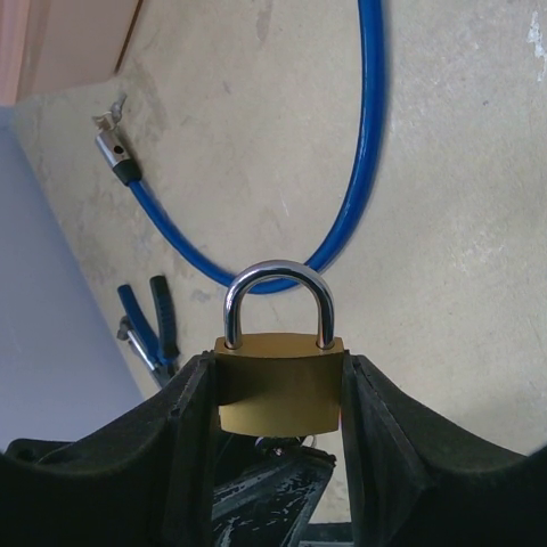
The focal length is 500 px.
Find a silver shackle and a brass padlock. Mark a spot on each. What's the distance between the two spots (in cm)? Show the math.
Silver shackle: pixel (292, 270), depth ≈ 14.5 cm
Brass padlock: pixel (278, 367), depth ≈ 14.6 cm
Gap in the image plane ≈ 2.9 cm
Depth gap = 14.6 − 14.5 = 0.1 cm
Distance = √(gap in the image plane² + depth gap²) = √(2.9² + 0.1²) = 2.9 cm
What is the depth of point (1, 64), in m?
0.406
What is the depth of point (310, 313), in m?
0.402
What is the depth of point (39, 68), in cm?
42.9
